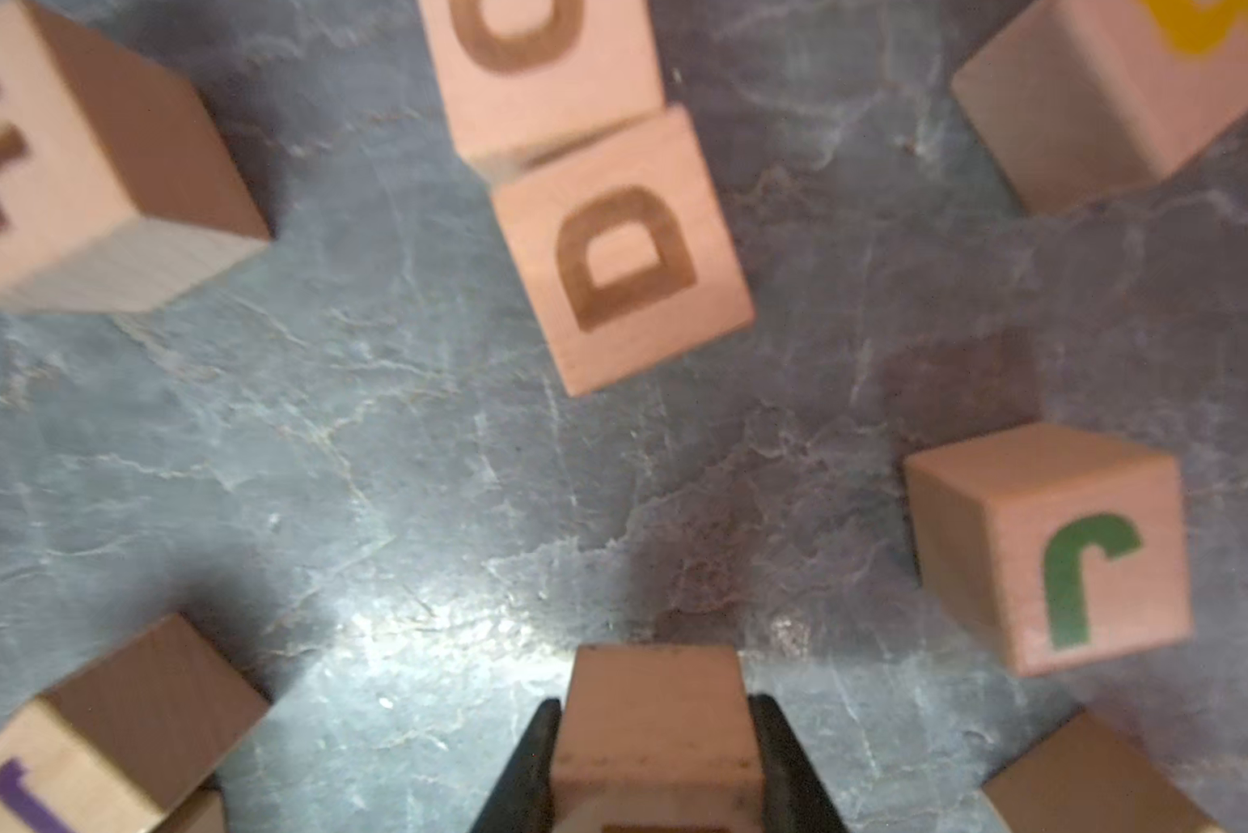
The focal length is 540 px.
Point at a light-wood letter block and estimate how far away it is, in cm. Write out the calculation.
Pixel: (658, 768)
Opposite edges: (551, 784), (763, 784)
Span in the image = 763 - 551 = 212 px
Physical span ≈ 2.9 cm
Distance from the camera = focal length · physical span / span in the image = 540 · 2.9 / 212 = 7.4 cm
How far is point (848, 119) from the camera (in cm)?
10.2
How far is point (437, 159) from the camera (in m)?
0.103
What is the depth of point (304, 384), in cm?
11.0
